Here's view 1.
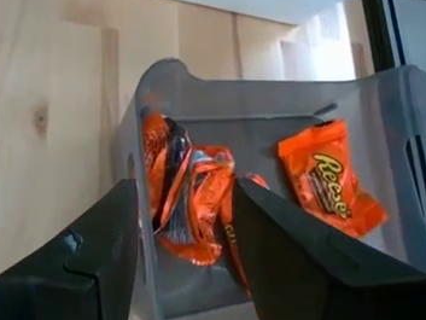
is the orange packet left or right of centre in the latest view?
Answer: Right.
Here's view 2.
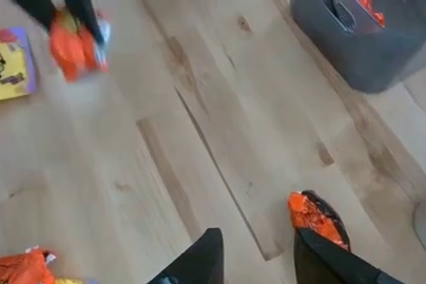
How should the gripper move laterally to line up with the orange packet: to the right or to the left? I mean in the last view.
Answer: Right.
